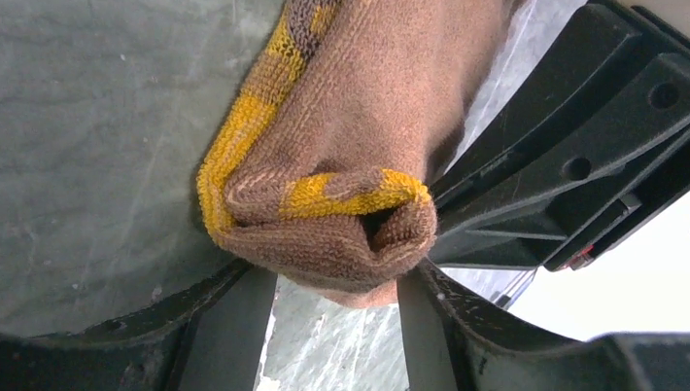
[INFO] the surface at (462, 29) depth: 7 inches
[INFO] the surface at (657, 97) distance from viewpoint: 5 inches
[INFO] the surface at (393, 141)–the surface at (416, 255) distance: 2 inches
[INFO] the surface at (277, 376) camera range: 8 inches
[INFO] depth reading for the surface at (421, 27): 5 inches
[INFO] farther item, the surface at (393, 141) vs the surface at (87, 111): the surface at (393, 141)
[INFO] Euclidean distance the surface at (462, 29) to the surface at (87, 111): 6 inches
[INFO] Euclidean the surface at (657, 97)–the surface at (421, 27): 3 inches
